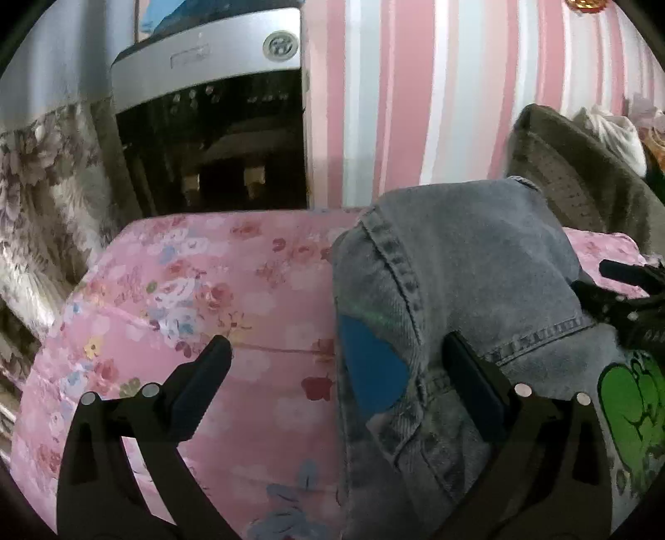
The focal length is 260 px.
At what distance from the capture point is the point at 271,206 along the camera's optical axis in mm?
472

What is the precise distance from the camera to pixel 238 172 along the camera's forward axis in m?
0.418

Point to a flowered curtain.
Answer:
[38, 200]

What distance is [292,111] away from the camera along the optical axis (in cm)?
32.8

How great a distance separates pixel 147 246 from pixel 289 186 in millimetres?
269

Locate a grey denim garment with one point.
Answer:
(466, 291)

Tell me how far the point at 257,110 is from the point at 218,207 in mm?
224

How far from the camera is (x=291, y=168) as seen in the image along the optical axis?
408mm

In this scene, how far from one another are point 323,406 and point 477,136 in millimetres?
826

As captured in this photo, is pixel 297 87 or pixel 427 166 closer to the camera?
pixel 297 87

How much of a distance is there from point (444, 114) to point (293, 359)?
2.454ft

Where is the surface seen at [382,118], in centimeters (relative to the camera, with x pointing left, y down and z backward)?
(-13.8, -42.0, -61.2)

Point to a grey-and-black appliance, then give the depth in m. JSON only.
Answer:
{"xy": [212, 108], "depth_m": 0.310}

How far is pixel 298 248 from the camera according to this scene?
239mm

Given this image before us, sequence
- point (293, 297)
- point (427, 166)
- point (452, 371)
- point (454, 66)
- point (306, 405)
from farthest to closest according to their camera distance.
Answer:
point (427, 166)
point (454, 66)
point (293, 297)
point (306, 405)
point (452, 371)

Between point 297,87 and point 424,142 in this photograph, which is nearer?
point 297,87

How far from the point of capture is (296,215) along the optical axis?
284mm

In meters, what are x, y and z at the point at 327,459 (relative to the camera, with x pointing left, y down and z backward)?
(0.003, 0.099, -0.108)

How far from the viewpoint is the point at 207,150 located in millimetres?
369

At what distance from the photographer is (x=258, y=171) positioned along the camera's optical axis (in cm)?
41.8

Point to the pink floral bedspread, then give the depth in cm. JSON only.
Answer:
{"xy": [200, 299], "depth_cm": 18.8}
